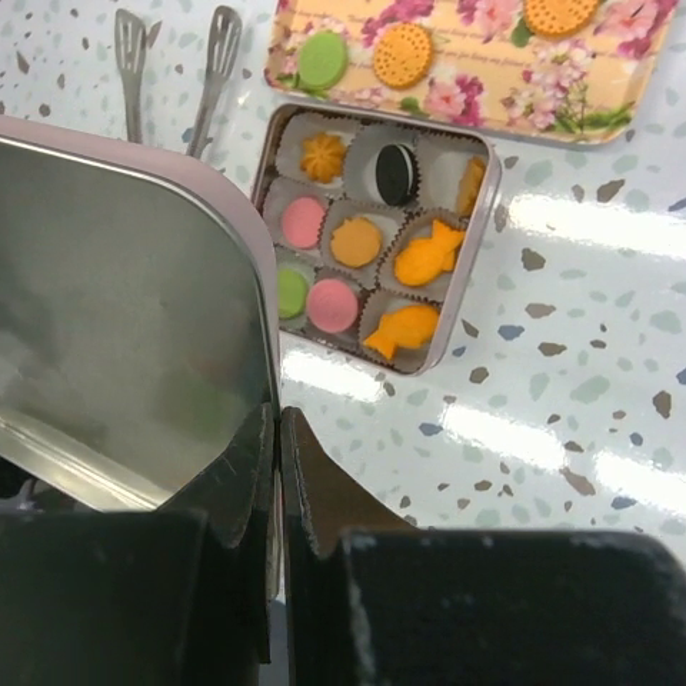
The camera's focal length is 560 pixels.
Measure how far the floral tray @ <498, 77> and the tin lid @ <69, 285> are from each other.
approx. 39 centimetres
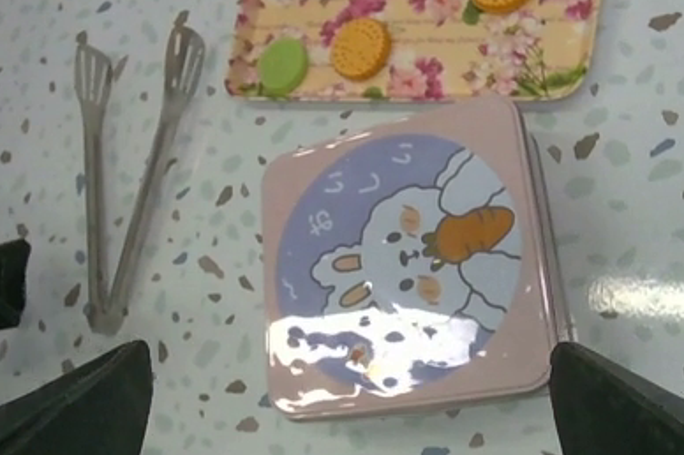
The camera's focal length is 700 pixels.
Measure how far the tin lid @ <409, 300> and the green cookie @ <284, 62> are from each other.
approx. 25 centimetres
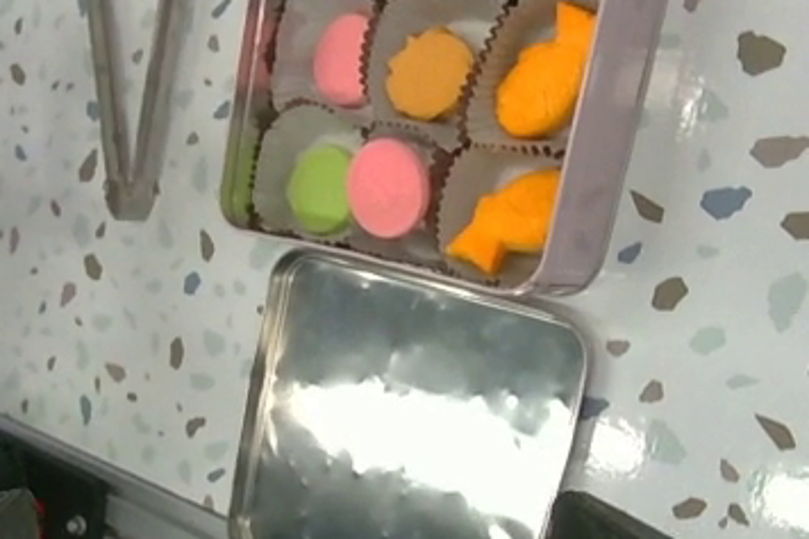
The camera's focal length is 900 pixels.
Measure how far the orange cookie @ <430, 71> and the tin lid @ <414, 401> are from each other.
approx. 16 centimetres
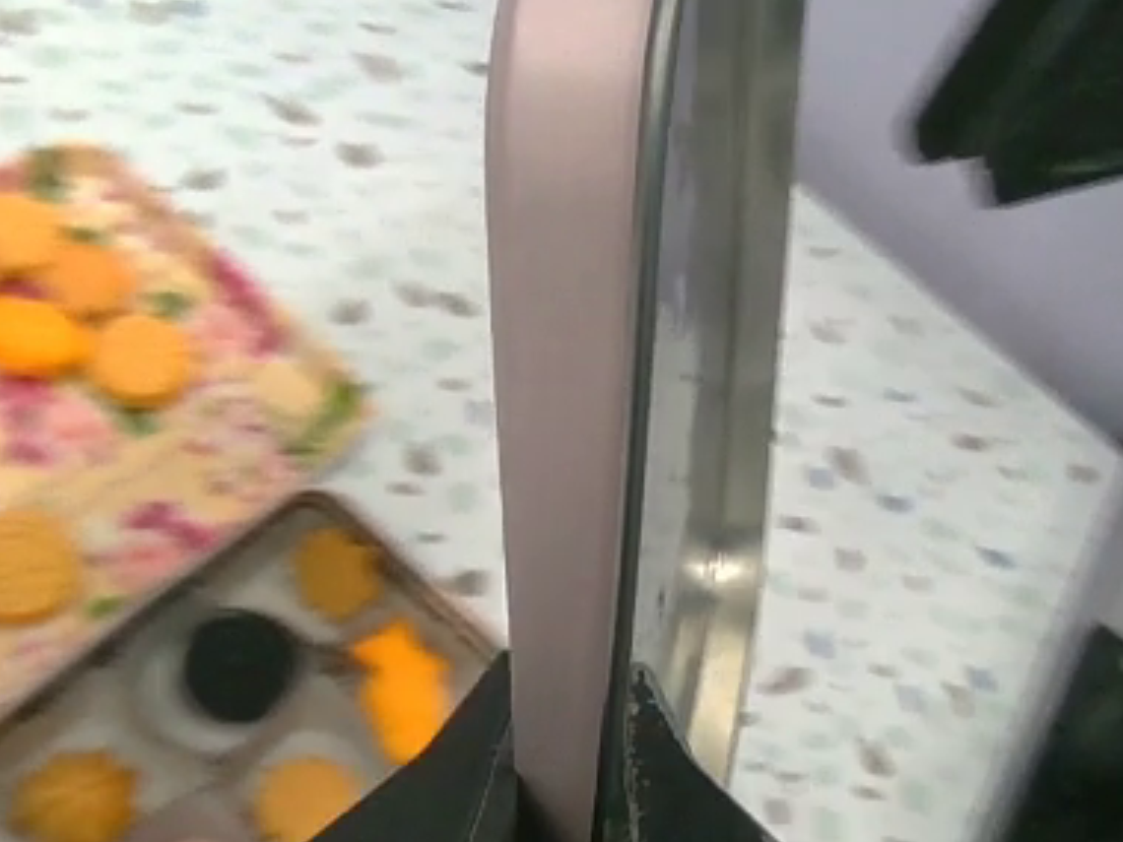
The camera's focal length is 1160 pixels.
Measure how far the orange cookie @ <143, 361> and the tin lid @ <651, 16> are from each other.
approx. 49 centimetres
